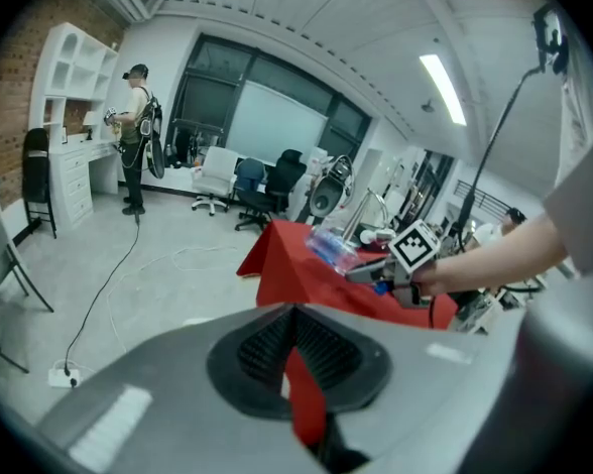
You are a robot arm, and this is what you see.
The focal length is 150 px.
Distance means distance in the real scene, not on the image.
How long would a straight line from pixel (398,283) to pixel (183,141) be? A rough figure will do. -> It's about 2.9 metres.
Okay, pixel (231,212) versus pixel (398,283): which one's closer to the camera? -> Pixel (398,283) is closer to the camera.
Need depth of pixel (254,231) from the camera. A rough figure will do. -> 1.9 metres, roughly.
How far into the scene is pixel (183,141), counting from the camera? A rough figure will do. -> Its depth is about 1.8 metres.
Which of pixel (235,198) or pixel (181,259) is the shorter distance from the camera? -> Pixel (181,259) is closer.
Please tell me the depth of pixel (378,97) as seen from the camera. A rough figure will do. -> Depth: 2.1 metres.
